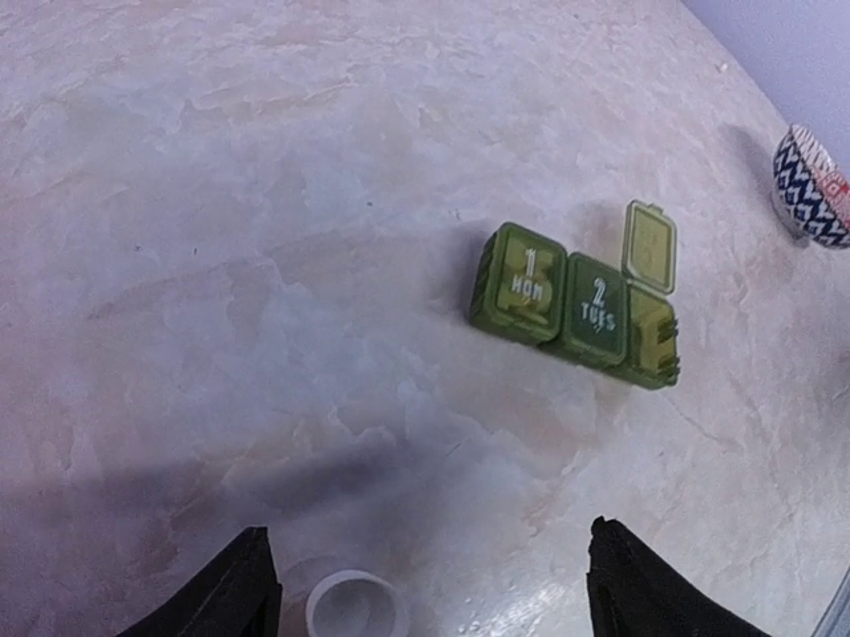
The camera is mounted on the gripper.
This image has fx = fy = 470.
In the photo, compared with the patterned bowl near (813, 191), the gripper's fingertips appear lower.
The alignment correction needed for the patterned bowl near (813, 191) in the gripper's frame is 282 mm to the right and 60 mm up.
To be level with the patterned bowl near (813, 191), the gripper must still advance 203 mm.
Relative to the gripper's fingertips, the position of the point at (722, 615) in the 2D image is lower.
